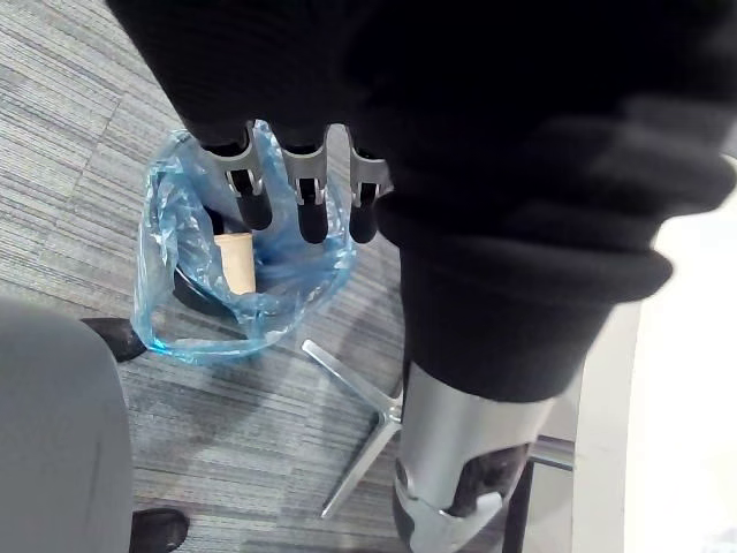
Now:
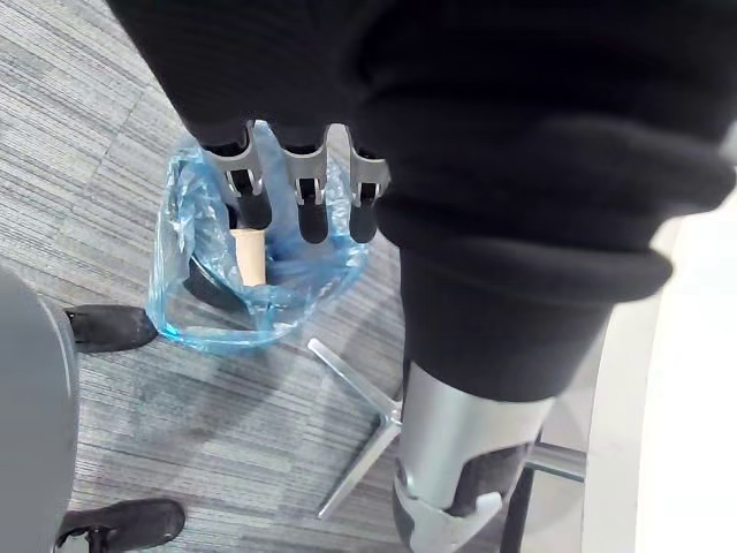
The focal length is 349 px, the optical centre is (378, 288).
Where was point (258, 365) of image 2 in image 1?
[253, 370]
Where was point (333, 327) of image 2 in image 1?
[327, 328]
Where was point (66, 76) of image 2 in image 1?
[41, 88]
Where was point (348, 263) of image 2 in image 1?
[336, 265]
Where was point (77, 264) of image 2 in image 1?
[64, 278]
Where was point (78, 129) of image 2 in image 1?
[57, 141]
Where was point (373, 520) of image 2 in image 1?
[376, 516]
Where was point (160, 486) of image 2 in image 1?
[161, 496]
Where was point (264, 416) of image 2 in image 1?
[262, 420]
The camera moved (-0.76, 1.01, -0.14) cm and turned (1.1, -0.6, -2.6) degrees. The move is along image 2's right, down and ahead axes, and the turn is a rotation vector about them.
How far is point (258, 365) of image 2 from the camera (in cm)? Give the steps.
Match in image 1: (253, 370)
Lens distortion: small
With the camera's turn undone = (253, 370) rotated by (-1.1, 0.6, 2.6) degrees = (253, 371)
Shift in y = 371 − 365 = 6 px, too small to triangulate
Depth by eye ≈ 63.0 cm
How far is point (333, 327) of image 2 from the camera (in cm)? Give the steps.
Match in image 1: (327, 328)
Lens distortion: small
With the camera's turn undone = (327, 328) rotated by (-1.1, 0.6, 2.6) degrees = (329, 332)
Shift in y = 332 − 327 = 5 px, too small to triangulate
Depth by eye ≈ 71.0 cm
